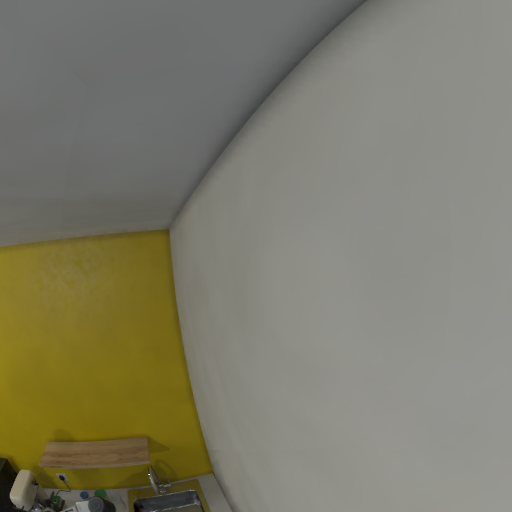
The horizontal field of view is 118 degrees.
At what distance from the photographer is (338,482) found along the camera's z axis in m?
0.17

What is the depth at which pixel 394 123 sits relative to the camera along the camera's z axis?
114 millimetres

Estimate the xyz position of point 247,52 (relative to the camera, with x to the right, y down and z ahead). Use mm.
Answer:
(-7, -173, 162)

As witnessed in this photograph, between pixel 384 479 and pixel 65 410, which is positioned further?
pixel 65 410

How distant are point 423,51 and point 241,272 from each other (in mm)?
326

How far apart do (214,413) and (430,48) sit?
96.4 centimetres

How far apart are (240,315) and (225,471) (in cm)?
97.8

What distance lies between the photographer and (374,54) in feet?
0.36

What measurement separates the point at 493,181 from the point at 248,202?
0.27m

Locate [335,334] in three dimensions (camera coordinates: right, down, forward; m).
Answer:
(0.063, 0.062, 0.183)

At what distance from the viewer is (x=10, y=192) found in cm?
31.7

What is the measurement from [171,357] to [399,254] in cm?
139.9

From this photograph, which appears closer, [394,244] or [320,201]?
[394,244]

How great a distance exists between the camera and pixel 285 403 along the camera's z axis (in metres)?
0.27

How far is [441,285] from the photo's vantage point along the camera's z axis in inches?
4.03

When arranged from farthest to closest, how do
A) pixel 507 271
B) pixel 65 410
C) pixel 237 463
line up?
pixel 65 410, pixel 237 463, pixel 507 271

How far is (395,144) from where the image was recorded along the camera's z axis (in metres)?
0.12

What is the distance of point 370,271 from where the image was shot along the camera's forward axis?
0.15 m

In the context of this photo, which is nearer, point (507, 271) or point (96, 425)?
point (507, 271)

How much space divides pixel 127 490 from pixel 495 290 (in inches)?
84.17

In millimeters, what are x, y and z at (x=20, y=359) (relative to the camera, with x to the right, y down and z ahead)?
(-1343, 590, 875)

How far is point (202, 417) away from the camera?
111.1cm

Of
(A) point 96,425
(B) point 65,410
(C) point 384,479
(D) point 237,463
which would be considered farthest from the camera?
(A) point 96,425
